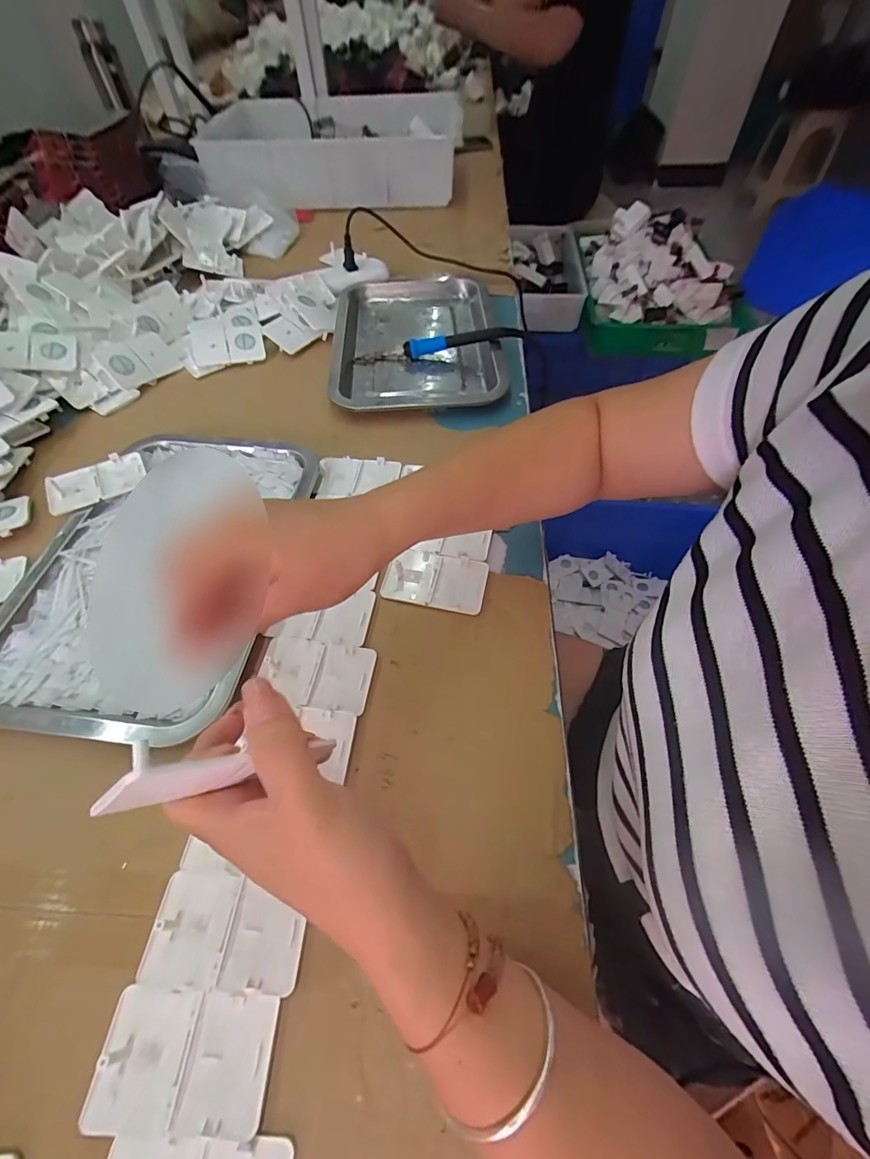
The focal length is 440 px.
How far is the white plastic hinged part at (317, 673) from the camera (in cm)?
34.1
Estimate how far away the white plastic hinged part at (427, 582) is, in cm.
38.5
